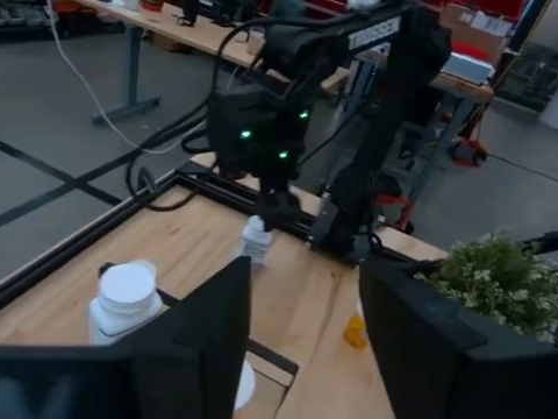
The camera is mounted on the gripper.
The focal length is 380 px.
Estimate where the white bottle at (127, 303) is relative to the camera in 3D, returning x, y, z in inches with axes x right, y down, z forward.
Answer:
(-4.2, 2.5, 10.4)
